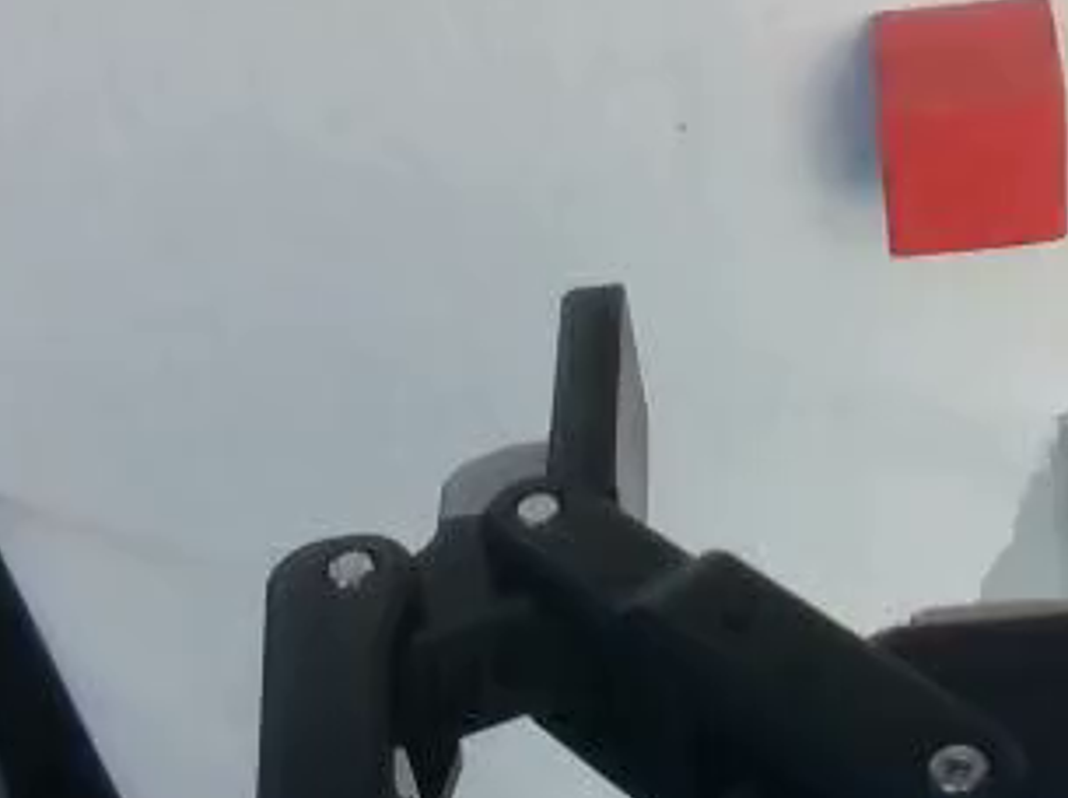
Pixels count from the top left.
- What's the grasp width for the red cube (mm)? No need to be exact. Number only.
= 49
